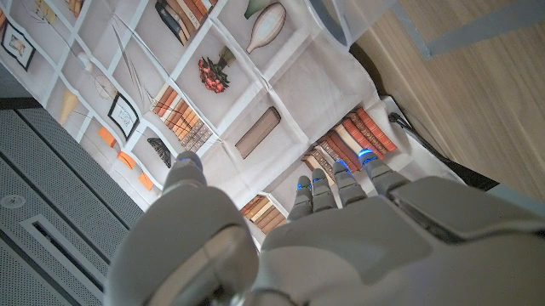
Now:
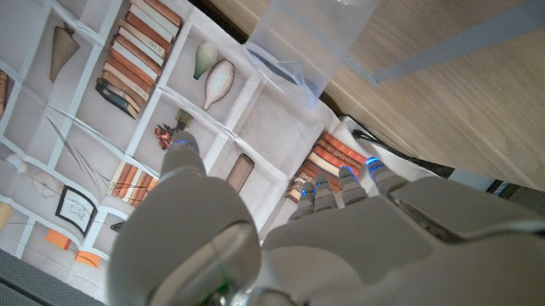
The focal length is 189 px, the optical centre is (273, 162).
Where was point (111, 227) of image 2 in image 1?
[148, 140]
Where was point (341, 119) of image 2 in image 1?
[382, 98]
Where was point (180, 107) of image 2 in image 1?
[225, 44]
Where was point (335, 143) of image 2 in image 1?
[367, 121]
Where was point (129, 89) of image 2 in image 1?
[183, 14]
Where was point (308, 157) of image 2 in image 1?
[335, 128]
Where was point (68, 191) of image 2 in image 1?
[119, 98]
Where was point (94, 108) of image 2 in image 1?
[151, 26]
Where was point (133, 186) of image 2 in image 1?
[171, 109]
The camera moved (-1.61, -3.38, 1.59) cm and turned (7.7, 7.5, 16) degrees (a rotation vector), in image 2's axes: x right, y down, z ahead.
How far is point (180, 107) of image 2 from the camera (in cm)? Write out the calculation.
Match in image 1: (225, 44)
Lens distortion: small, but non-square pixels can throw off triangulation
Estimated depth ≈ 48.1 cm
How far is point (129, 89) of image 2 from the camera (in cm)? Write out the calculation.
Match in image 1: (183, 14)
Lens distortion: small, but non-square pixels can throw off triangulation
Estimated depth ≈ 47.0 cm
